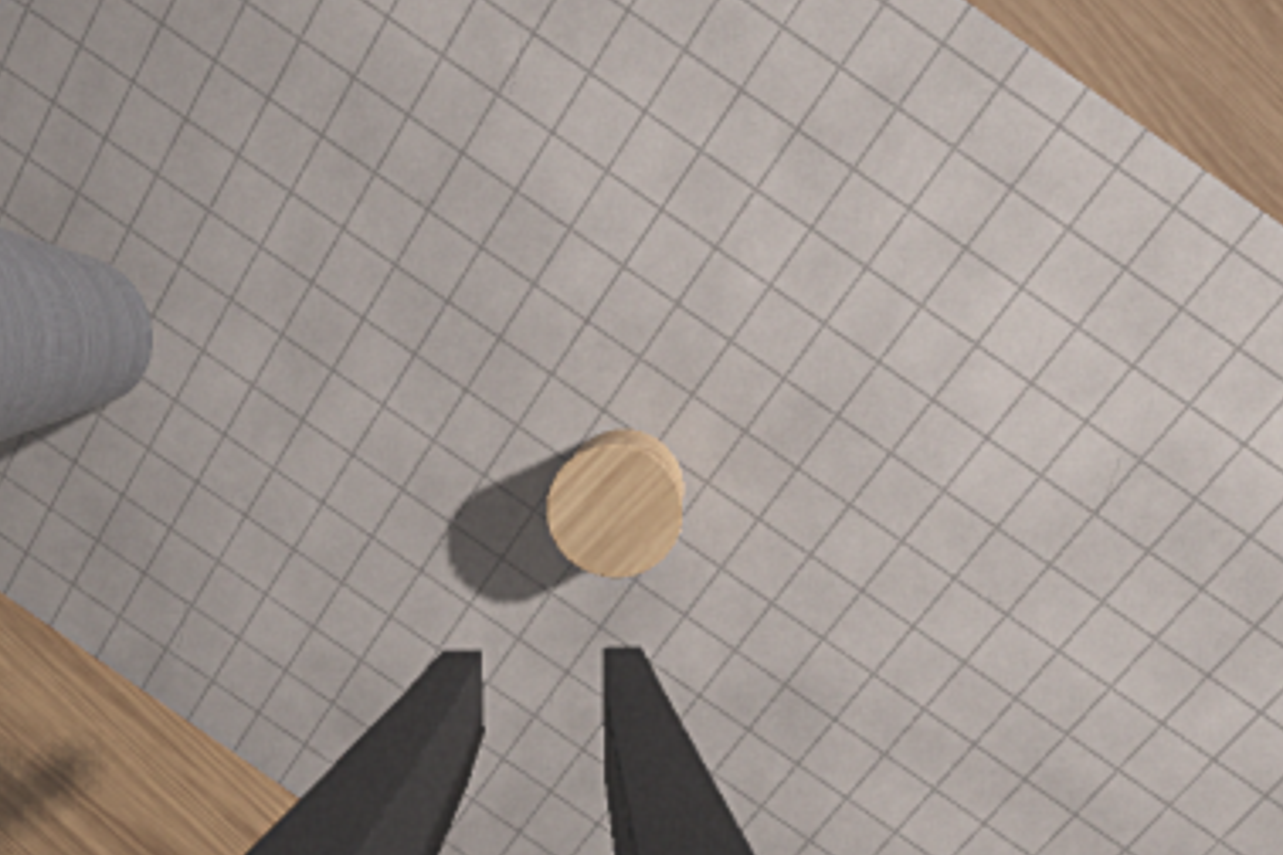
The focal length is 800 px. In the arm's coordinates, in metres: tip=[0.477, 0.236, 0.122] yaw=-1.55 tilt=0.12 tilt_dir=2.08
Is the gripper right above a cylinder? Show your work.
Cylinder: at (616, 503)
Spot straight below the gripper: (617, 503)
Gap right in the picture ≈ -0.001 m
Gap up in the picture ≈ 0.000 m
Picture right, in the arm's axes = (cos(yaw), sin(yaw)) = (cos(-1.55), sin(-1.55)) = (0.021, -1.000)
Picture up, in the arm's axes = (-sin(yaw), cos(yaw)) = (1.000, 0.021)
Move = gap right · picture right + gap up · picture up = -0.001 · (0.021, -1.000) + 0.000 · (1.000, 0.021) = (0.000, 0.001) m
New position = tip + move = (0.477, 0.236) + (0.000, 0.001) = (0.477, 0.237) m
Distance to move = √(0.000² + 0.001²) = 0.001 m
Lined up (within 0.02 m)? 0.001 < 0.02, so yes
